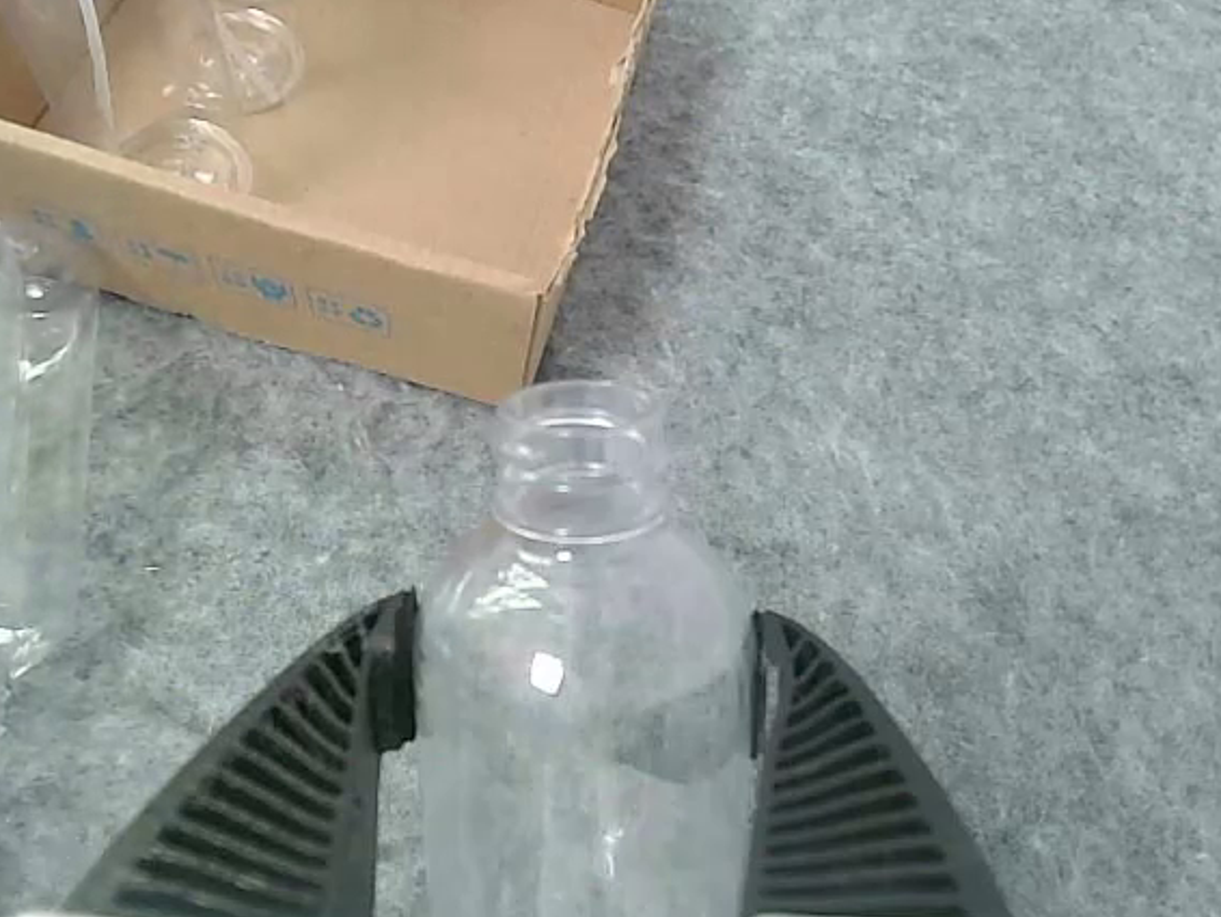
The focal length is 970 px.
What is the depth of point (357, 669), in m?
0.120
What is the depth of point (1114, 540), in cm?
24.9
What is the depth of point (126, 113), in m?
0.284
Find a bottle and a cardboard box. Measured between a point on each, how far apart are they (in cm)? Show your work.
Bottle: at (585, 659), depth ~ 13.2 cm
Cardboard box: at (404, 175), depth ~ 28.3 cm
Gap across the image ~ 12.3 cm
Depth gap = 28.3 - 13.2 = 15.1 cm
Distance = sqrt(gap across the image**2 + depth gap**2) = sqrt(12.3**2 + 15.1**2) = 19.5 cm
